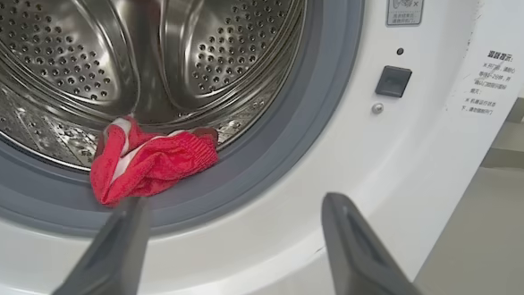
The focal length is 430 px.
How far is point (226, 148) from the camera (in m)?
0.390
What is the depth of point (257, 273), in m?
0.407
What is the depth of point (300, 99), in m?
0.329
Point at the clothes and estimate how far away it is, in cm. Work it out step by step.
Location: (150, 159)
Edges: (90, 169), (214, 135)
Span in the image = √((214 - 90)² + (169 - 135)²) = 129 px
Actual span ≈ 11.3 cm
Depth = focal length · actual span / span in the image = 430 · 11.3 / 129 = 37.7 cm
